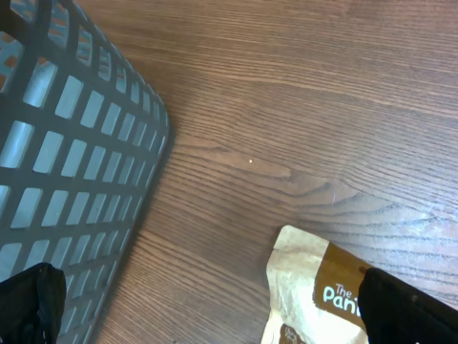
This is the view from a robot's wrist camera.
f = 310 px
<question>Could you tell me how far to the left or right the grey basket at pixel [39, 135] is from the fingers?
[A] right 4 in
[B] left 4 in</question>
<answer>[B]</answer>
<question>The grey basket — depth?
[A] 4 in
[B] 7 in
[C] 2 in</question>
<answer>[B]</answer>
